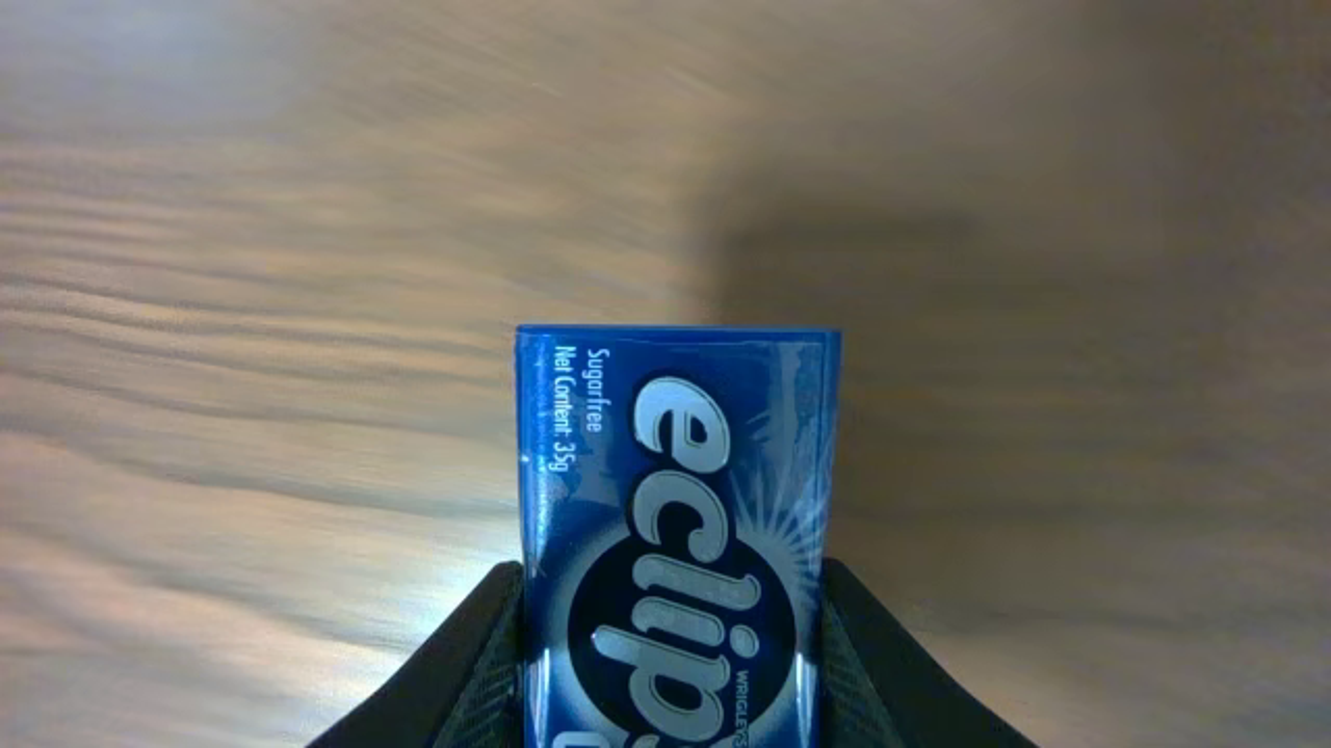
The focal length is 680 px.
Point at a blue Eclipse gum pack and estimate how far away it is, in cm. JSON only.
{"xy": [676, 416], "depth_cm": 7.6}
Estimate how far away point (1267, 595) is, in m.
0.11
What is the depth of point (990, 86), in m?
0.12
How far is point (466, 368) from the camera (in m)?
0.14
